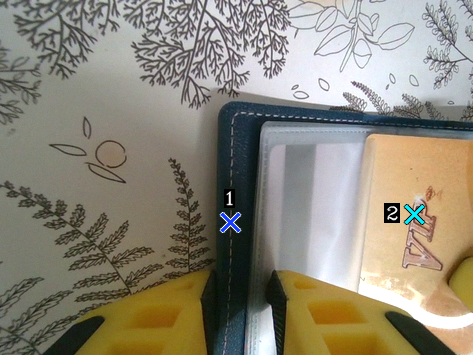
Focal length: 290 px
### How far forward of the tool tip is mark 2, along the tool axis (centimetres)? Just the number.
3

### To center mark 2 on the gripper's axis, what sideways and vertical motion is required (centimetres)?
right: 7, then up: 1

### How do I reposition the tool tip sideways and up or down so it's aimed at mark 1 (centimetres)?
left: 0, then up: 2

